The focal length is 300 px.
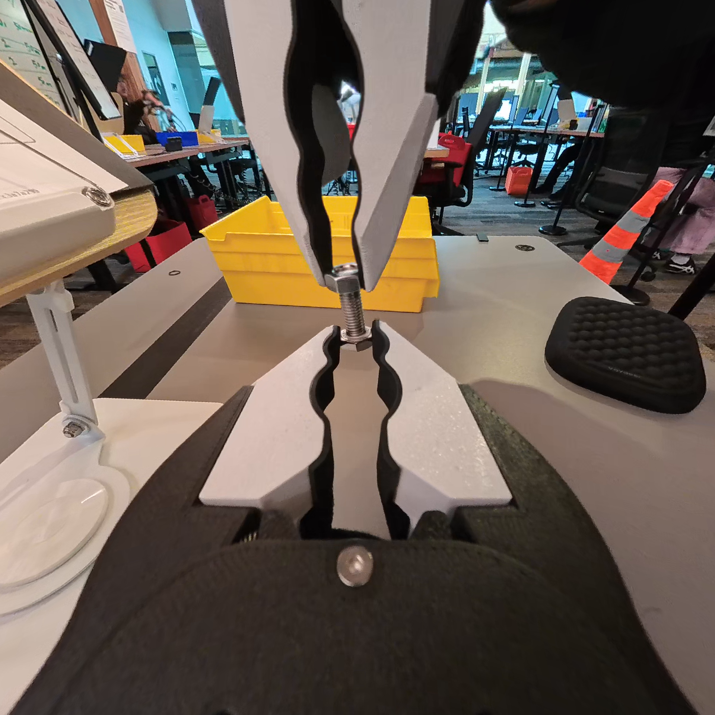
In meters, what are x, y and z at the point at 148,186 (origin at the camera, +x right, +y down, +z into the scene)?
(-0.148, -0.120, 0.212)

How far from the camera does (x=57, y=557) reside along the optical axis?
17.3cm

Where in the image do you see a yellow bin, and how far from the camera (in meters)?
(270,263), 0.378 meters

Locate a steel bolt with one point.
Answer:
(352, 309)

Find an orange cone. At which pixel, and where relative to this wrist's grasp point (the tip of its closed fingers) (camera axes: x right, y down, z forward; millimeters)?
(626,232), offset (1044, -470, 1010)

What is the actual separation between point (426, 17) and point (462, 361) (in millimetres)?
280

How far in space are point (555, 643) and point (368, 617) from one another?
26mm

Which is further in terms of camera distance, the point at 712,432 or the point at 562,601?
the point at 712,432

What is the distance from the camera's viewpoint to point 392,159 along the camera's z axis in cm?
9.4

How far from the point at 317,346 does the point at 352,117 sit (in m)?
1.98

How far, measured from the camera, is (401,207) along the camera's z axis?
106 mm

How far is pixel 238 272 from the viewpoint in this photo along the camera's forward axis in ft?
1.30

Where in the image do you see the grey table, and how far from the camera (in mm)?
[618, 484], 214 mm

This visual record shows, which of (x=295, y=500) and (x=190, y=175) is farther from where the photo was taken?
(x=190, y=175)

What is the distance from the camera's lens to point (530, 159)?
4.94m

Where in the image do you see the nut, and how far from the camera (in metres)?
(345, 279), 0.124 metres

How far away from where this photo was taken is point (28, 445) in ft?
0.79

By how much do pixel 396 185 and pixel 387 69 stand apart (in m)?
0.03

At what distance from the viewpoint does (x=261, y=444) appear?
0.07m

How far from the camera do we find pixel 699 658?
145 mm

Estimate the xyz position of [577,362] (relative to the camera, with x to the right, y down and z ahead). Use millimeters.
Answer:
(214, 5, 292)

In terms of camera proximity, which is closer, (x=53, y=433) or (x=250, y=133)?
(x=250, y=133)
